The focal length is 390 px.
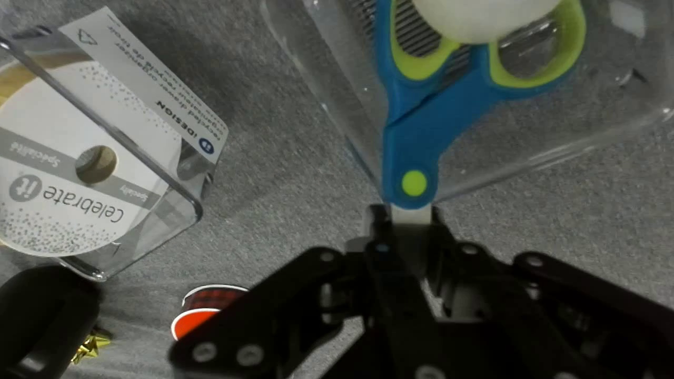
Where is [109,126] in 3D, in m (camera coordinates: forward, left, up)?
(0.150, 0.088, 0.025)

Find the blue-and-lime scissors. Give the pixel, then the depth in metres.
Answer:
(413,141), 0.134 metres

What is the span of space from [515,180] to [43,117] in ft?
0.79

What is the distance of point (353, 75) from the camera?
0.657 ft

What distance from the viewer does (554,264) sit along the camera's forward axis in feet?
0.39

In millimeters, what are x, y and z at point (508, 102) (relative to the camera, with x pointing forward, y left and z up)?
(202, -90, 47)

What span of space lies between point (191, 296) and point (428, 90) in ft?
0.96

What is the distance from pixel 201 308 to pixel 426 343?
28.2 cm

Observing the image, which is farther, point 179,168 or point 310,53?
point 310,53

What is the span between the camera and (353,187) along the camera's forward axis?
0.25 metres

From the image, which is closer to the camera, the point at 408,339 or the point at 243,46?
the point at 408,339

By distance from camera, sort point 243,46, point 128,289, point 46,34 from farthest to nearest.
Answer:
point 128,289, point 243,46, point 46,34

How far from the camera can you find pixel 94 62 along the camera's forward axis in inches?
6.38

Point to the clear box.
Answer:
(547, 157)

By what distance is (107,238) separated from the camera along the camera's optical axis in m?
0.21

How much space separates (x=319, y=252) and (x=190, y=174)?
86 mm

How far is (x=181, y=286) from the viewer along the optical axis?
1.123 feet

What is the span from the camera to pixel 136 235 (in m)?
0.22

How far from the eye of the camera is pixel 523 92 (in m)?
0.13
